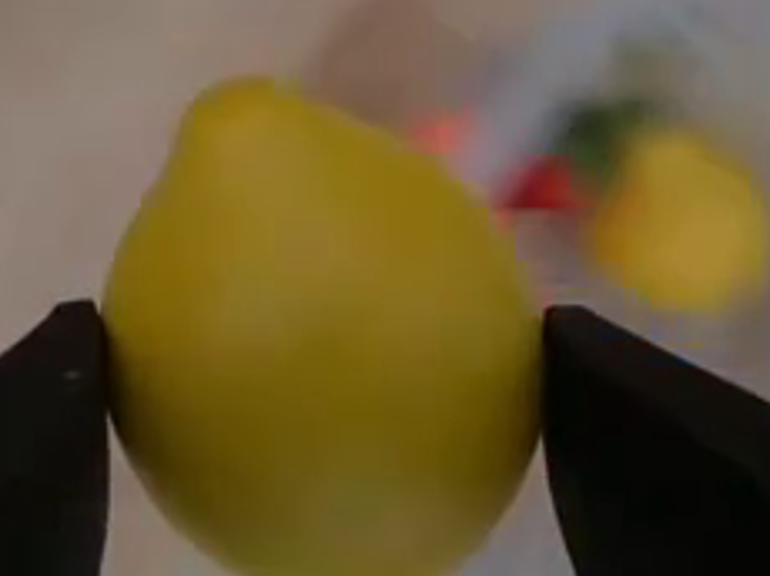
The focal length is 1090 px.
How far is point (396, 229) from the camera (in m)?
0.095
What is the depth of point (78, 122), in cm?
24.6
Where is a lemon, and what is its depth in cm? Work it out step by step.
Location: (323, 319)
Edge pixels: (118, 257), (526, 460)
Apparent size = sqrt((526 - 118)^2 + (460 - 257)^2) = 456 px
True size ≈ 4.2 cm
Depth = focal length * true size / apparent size = 1090 * 4.2 / 456 = 10.0 cm
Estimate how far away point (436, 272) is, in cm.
9.5
